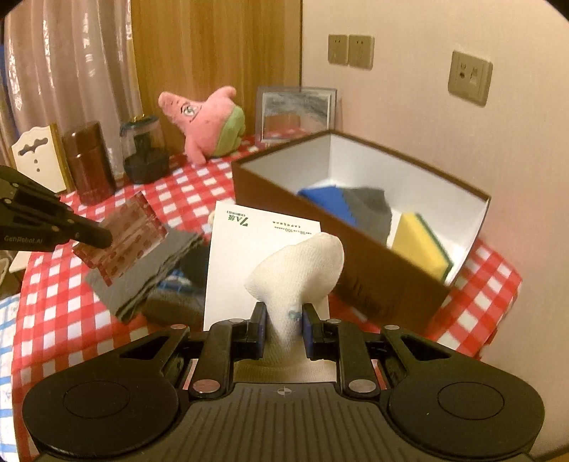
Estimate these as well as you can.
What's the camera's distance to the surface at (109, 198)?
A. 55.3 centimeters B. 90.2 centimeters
A.
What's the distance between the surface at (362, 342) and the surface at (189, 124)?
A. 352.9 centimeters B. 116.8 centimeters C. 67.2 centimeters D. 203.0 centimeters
C.
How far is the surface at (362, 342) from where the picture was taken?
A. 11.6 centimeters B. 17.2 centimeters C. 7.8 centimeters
C.
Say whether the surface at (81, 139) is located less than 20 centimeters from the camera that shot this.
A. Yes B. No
B.
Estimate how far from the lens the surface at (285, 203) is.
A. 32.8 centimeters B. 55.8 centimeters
A.
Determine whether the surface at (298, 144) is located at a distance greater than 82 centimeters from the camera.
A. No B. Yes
A.
